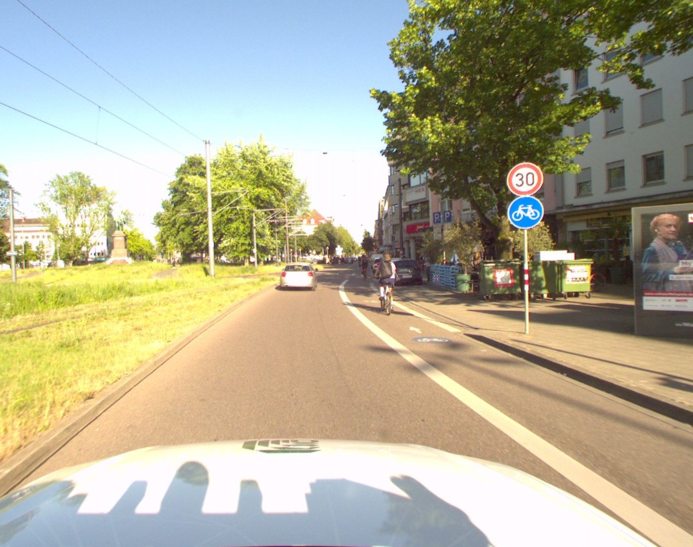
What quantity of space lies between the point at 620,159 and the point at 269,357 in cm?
2552

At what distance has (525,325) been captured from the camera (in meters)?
10.8

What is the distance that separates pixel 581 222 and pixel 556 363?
24574mm

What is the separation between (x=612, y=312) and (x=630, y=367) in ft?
22.4

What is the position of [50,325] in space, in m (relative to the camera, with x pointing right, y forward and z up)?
(-7.22, 10.38, -1.26)

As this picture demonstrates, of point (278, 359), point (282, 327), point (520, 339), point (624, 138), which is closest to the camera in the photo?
point (278, 359)

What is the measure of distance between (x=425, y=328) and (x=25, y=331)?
28.9 ft

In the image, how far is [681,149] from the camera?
78.4 ft

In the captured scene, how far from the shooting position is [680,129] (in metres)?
23.9

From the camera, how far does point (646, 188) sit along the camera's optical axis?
25.5 m

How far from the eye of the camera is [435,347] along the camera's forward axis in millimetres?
8514

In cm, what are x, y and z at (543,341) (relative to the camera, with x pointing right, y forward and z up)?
(320, 851, -113)

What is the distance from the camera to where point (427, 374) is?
257 inches

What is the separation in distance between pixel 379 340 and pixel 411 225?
49.2 meters

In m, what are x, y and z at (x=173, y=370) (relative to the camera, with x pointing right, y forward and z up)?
(-2.47, 6.31, -1.36)

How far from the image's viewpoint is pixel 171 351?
7.32 meters

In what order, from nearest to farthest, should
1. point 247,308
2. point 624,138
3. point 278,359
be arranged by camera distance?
point 278,359 → point 247,308 → point 624,138

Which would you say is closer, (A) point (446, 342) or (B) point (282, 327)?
(A) point (446, 342)

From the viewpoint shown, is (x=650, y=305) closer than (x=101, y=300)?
Yes

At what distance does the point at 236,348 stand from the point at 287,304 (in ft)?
27.4

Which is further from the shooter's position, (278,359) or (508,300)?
(508,300)

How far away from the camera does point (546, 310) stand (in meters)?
13.5

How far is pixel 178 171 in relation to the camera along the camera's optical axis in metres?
63.8
